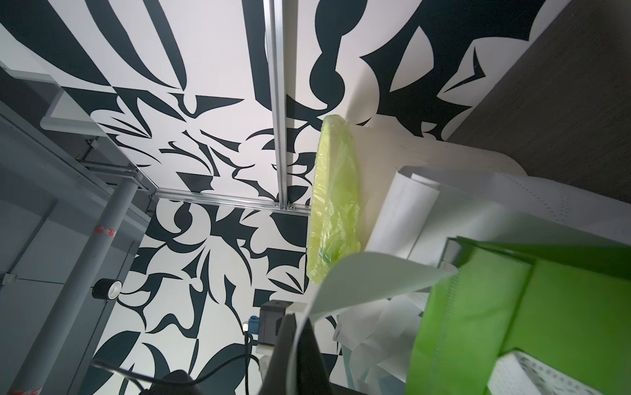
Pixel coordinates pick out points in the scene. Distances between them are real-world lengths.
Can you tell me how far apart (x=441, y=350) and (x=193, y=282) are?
845mm

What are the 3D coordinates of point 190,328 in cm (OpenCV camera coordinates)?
(-37.9, 40.1, 73.8)

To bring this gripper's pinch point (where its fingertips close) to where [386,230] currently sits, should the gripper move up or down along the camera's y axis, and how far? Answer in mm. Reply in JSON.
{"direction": "up", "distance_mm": 24}

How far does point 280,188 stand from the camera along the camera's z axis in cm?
77.6

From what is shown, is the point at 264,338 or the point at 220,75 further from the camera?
the point at 220,75

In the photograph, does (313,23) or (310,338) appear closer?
(310,338)

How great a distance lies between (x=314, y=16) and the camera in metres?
0.371

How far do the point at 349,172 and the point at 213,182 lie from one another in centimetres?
68.7

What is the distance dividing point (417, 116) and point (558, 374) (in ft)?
1.653

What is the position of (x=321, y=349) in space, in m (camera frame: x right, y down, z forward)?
(0.060, 0.469, 0.740)

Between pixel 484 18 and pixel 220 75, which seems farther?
pixel 220 75

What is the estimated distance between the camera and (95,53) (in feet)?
1.484

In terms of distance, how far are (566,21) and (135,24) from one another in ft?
2.196

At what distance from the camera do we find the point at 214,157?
27.67 inches

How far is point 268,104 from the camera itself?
520 mm

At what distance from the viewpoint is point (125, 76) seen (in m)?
0.491

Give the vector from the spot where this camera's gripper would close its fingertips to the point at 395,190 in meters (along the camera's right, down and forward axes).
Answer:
(0.079, -0.058, 0.097)

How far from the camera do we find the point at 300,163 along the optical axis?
2.287ft

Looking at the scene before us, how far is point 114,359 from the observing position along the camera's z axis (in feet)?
2.268

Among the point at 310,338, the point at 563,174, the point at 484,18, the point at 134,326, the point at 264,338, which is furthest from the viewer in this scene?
the point at 134,326

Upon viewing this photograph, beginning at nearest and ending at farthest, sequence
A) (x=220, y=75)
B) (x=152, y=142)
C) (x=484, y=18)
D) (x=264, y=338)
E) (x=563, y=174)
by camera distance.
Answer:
(x=264, y=338)
(x=563, y=174)
(x=484, y=18)
(x=220, y=75)
(x=152, y=142)

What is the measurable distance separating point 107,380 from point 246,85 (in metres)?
0.898

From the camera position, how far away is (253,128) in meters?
0.586

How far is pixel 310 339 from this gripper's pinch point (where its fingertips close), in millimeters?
19

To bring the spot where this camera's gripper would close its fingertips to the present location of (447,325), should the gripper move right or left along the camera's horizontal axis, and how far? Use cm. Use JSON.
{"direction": "right", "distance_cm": 8.2}

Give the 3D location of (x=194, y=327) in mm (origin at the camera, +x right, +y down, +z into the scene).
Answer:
(-367, 399, 740)

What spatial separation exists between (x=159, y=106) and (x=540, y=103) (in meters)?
0.745
